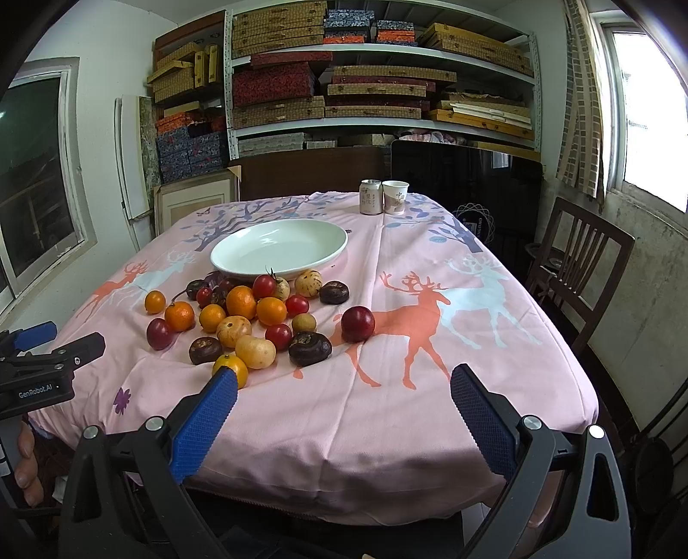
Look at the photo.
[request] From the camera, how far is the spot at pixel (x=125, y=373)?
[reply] 23.4 cm or so.
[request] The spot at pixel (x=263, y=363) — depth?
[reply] About 25.4 cm from the camera.
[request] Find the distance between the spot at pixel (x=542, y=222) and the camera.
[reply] Roughly 131.2 cm from the viewpoint.
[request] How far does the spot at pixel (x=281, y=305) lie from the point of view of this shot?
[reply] The spot at pixel (x=281, y=305) sits about 32.3 cm away.
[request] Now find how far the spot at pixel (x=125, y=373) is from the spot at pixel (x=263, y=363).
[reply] Somewhere around 19.4 cm.
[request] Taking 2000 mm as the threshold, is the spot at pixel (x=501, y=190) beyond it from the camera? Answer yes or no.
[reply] No.
